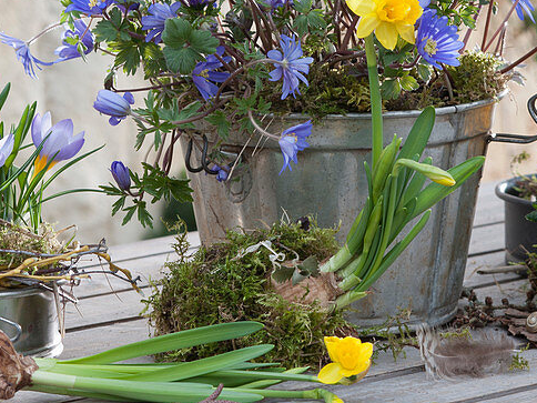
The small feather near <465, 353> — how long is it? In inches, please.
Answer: roughly 2.3 inches
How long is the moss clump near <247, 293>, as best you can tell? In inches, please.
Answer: roughly 4.5 inches
